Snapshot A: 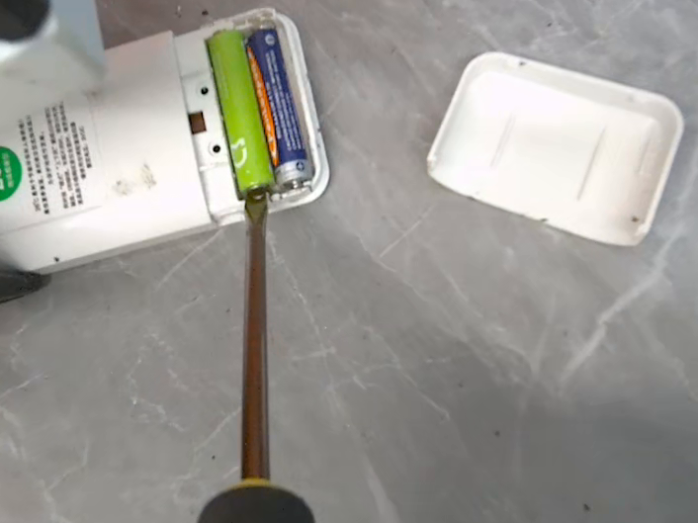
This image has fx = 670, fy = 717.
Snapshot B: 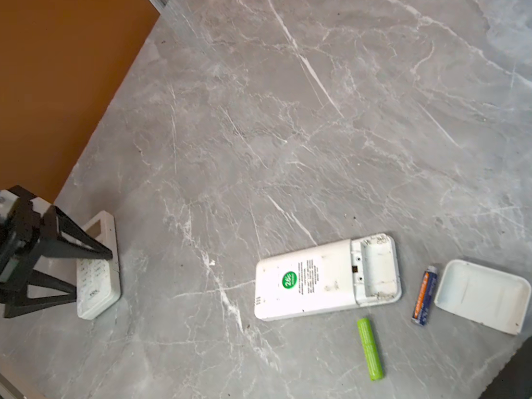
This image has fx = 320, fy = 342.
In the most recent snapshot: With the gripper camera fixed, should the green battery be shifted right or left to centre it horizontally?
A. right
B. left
B
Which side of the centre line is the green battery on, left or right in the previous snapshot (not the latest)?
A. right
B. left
B
